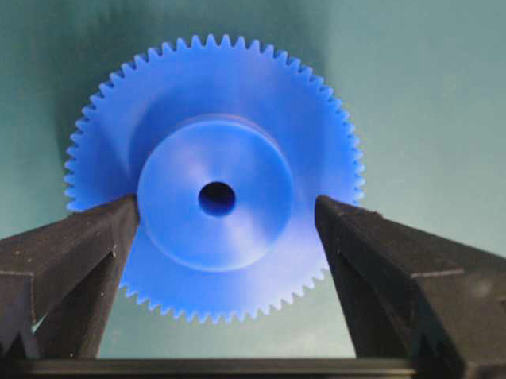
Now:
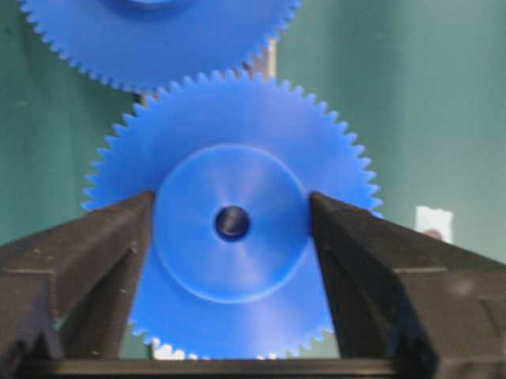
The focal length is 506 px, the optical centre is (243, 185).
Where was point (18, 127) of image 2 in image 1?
out of view
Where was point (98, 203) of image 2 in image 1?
moved
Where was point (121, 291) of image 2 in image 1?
moved
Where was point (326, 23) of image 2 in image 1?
out of view
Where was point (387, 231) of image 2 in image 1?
on the gripper
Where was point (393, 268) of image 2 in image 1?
on the gripper
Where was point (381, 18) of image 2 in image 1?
out of view
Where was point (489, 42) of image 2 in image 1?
out of view
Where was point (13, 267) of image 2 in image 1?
on the gripper
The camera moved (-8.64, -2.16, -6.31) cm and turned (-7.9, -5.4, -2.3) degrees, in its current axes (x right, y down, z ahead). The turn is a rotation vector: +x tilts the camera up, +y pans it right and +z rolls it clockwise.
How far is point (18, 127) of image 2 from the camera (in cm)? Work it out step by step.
Match in image 1: out of view, so can't triangulate
Depth by eye ≈ 23.4 cm
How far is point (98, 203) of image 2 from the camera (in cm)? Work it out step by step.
Match in image 1: it moved, so can't triangulate
Depth by eye ≈ 15.5 cm
